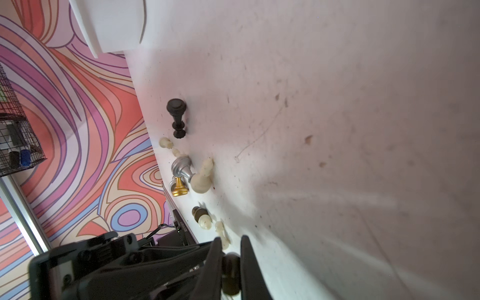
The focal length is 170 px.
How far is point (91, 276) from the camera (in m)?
0.105
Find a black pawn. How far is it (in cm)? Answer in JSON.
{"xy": [175, 105], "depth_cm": 16.3}
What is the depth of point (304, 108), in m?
0.062
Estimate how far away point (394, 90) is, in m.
0.041
